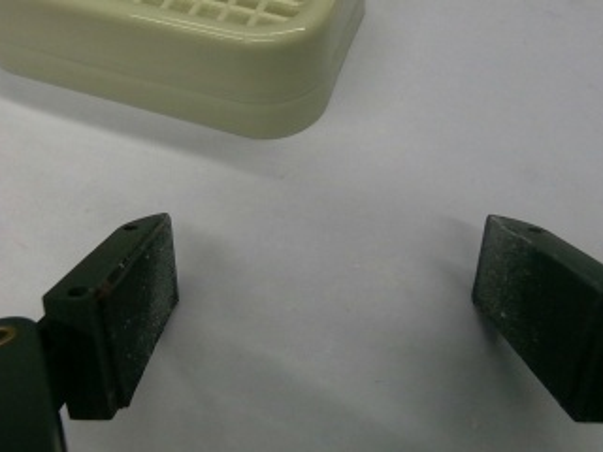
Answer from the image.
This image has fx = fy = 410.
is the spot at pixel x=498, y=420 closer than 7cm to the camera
no
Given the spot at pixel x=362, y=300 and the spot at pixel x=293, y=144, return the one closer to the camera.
the spot at pixel x=362, y=300
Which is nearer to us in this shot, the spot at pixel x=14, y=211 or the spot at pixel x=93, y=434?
the spot at pixel x=93, y=434
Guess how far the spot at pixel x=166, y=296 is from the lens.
9.2cm
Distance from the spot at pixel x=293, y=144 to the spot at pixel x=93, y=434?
8.9cm
